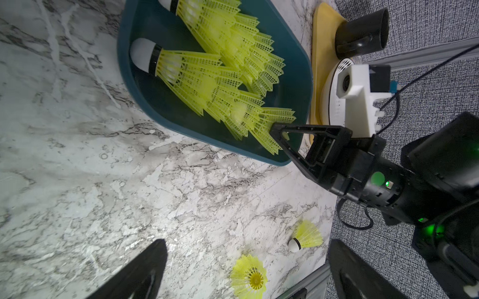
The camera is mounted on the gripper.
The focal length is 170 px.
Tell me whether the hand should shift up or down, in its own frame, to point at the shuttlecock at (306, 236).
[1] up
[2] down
2
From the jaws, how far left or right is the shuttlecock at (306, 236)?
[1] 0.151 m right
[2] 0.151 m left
1
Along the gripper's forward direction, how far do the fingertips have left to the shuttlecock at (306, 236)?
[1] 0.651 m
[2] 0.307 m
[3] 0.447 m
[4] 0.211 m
4
